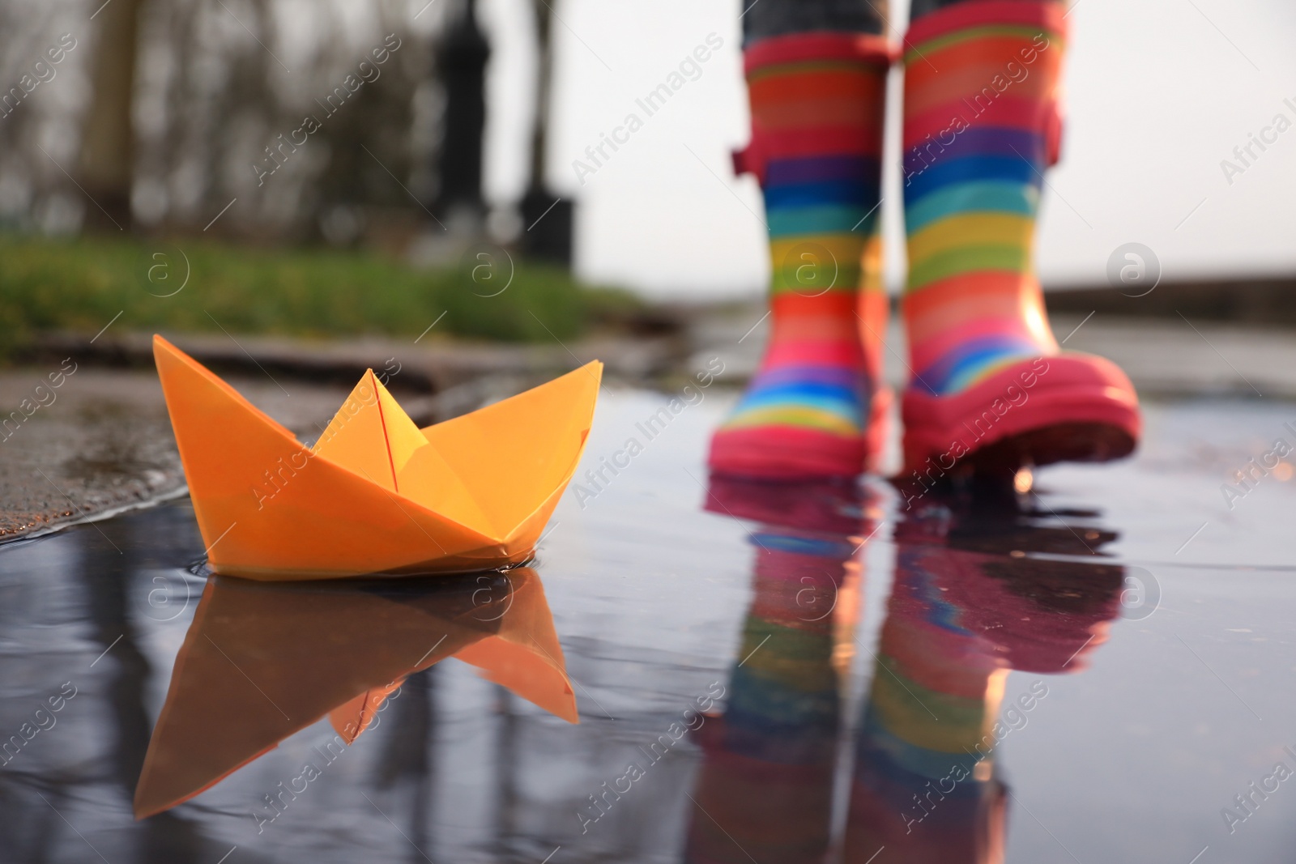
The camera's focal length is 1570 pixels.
the rainbow striped rubber boot at (814, 257) maximum length: 0.24 metres
depth at the orange paper boat at (375, 479): 0.52 metres
